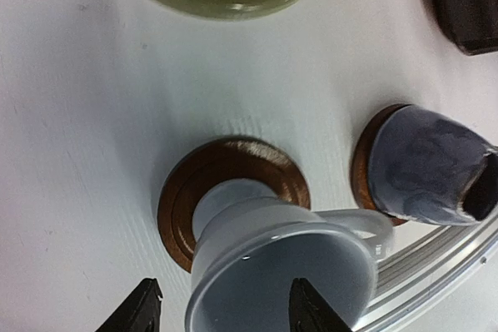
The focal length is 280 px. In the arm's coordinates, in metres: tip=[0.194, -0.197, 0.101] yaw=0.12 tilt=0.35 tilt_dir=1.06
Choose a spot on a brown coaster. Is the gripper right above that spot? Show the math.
Brown coaster: pixel (226, 159)
Spot straight below the gripper: (196, 204)
Error right in the image: about 0.020 m
Error up in the image: about 0.030 m
Image right, in the arm's axes = (cos(yaw), sin(yaw)) = (cos(0.12), sin(0.12)) = (0.993, 0.120)
Image up, in the arm's axes = (-sin(yaw), cos(yaw)) = (-0.120, 0.993)
Move = error right * image right + error up * image up = 0.020 * (0.993, 0.120) + 0.030 * (-0.120, 0.993) = (0.016, 0.032) m
New position = tip + move = (0.194, -0.197) + (0.016, 0.032) = (0.210, -0.165) m
Distance to move = sqrt(0.016^2 + 0.032^2) = 0.036 m
Lined up (within 0.02 m)? 0.036 >= 0.02, so no
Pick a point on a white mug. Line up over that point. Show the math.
White mug: pixel (246, 236)
Spot straight below the gripper: (196, 204)
Error right in the image: about 0.008 m
Error up in the image: about 0.020 m (as if seen from straight overhead; perspective puts the point's pixel below the landing spot)
Image right, in the arm's axes = (cos(yaw), sin(yaw)) = (cos(0.12), sin(0.12)) = (0.993, 0.120)
Image up, in the arm's axes = (-sin(yaw), cos(yaw)) = (-0.120, 0.993)
Move = error right * image right + error up * image up = 0.008 * (0.993, 0.120) + 0.020 * (-0.120, 0.993) = (0.006, 0.021) m
New position = tip + move = (0.194, -0.197) + (0.006, 0.021) = (0.200, -0.176) m
Distance to move = sqrt(0.006^2 + 0.021^2) = 0.022 m
Lined up before moving (within 0.02 m)? 0.022 >= 0.02, so no
